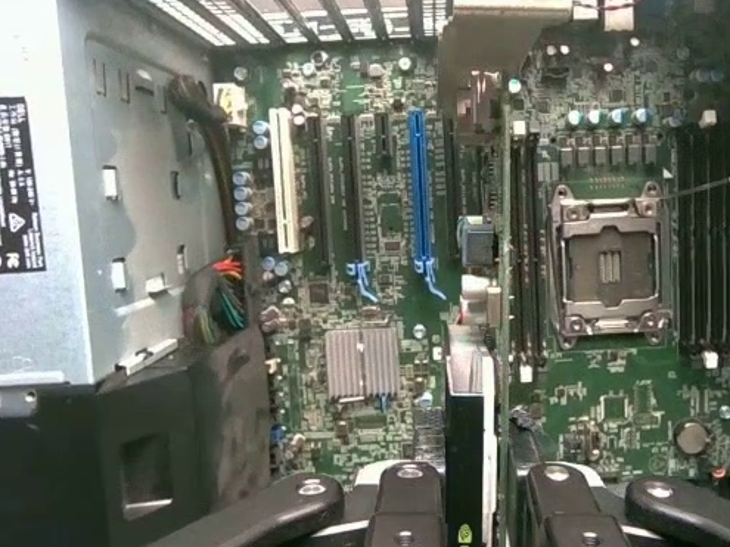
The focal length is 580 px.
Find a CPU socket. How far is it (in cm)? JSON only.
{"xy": [609, 266], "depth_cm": 36.3}
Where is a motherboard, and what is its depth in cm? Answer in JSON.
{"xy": [376, 214], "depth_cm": 36.0}
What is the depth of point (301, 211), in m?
0.359
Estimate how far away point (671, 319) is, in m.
0.366
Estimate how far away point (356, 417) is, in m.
0.370
